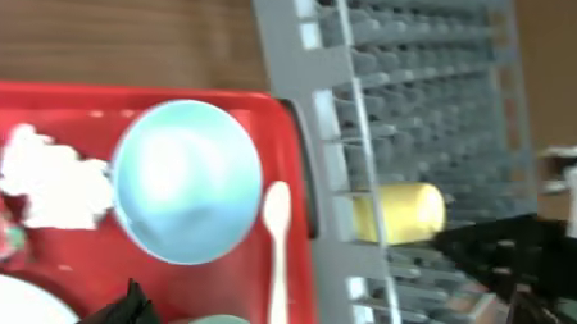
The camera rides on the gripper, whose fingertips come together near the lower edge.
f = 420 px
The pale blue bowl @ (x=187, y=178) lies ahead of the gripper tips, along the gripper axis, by 234mm.
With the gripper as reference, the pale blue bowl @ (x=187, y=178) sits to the left.
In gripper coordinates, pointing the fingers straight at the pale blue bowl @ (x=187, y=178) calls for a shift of 120mm to the left and 89mm down.
